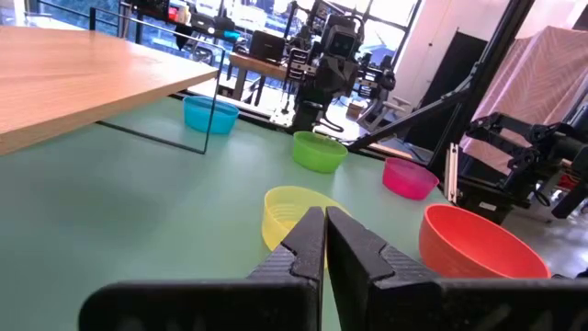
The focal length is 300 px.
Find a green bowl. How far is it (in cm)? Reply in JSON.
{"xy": [319, 153], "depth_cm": 58.2}
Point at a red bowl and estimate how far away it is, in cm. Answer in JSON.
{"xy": [487, 247], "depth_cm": 42.0}
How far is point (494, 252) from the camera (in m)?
0.414
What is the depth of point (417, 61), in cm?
443.3
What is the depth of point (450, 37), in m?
4.282
